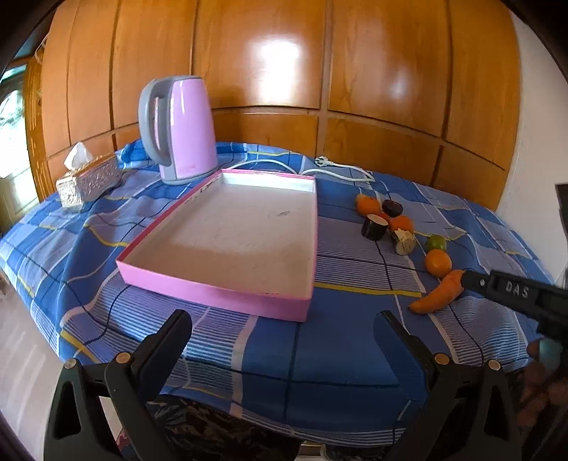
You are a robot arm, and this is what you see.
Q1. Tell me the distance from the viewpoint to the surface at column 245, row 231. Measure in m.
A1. 0.276 m

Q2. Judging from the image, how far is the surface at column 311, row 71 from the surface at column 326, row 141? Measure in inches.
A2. 8.4 in

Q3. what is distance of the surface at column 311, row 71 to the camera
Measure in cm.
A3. 43.8 cm

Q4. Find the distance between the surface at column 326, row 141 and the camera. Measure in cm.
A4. 55.6 cm

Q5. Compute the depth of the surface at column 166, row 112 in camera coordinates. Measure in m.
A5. 0.327 m

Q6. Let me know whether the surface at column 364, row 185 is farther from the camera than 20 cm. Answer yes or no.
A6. yes

